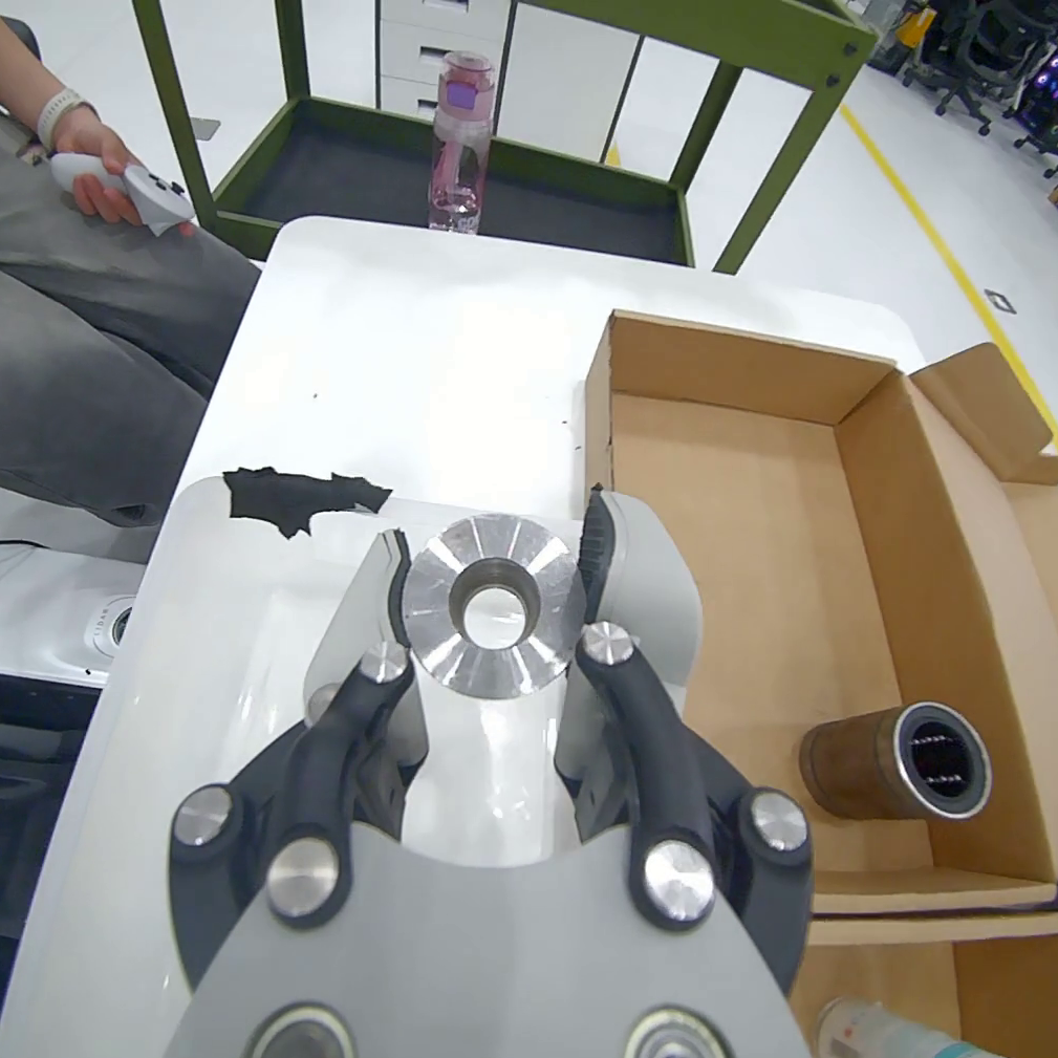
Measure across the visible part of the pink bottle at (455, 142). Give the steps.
Real size ≈ 7.0 cm
Edges: (434, 140), (488, 145)
Apparent size = √((488 - 434)² + (145 - 140)²) = 54 px
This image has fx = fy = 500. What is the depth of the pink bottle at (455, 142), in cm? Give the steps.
Depth = focal length · real size / apparent size = 500 · 7.0 / 54 = 64.8 cm
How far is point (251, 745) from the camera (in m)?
0.25
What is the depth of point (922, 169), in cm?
222.1
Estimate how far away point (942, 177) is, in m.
2.23
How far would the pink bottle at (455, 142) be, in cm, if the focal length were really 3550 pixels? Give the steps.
Depth = focal length · real size / apparent size = 3550 · 7.0 / 54 = 460.2 cm
